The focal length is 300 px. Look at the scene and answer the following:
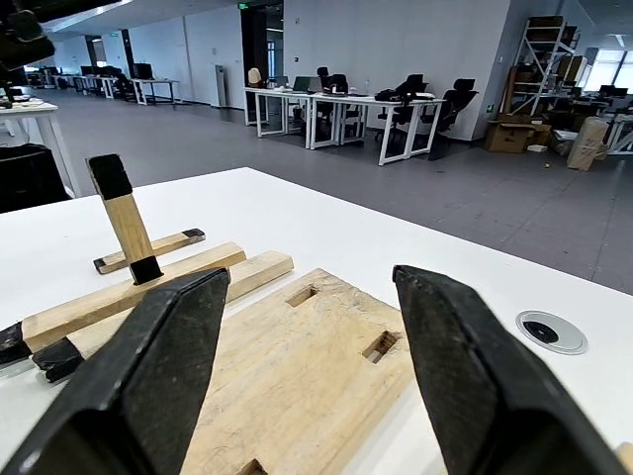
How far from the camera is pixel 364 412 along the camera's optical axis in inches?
7.43

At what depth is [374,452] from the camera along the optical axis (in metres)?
0.191

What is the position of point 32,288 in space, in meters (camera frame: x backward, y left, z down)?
(-0.332, 0.311, 0.035)

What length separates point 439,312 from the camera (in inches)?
2.79

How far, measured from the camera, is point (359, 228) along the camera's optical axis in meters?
0.475

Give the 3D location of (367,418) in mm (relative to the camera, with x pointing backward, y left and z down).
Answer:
(-188, -34, 100)

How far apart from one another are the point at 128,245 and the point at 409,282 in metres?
0.277

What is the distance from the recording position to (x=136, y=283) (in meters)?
0.302

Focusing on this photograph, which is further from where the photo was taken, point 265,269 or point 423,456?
point 265,269

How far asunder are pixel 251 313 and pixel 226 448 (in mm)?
112

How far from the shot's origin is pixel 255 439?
0.564ft

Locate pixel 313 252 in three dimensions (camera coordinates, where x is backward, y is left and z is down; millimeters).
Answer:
(-406, -1, -6)

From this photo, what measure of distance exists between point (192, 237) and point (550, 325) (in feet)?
1.403

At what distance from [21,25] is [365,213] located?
45.0 centimetres

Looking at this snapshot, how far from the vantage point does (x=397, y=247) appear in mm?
419

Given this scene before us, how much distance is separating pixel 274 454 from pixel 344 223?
0.370 metres

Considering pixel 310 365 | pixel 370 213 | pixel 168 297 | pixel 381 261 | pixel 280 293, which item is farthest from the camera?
pixel 370 213

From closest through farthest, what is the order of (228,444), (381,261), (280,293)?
(228,444)
(280,293)
(381,261)

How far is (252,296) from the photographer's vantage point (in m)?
0.322

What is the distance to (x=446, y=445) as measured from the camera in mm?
70

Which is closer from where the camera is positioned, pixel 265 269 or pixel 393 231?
pixel 265 269

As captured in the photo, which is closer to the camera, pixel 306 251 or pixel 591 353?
pixel 591 353

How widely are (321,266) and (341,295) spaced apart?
0.307ft
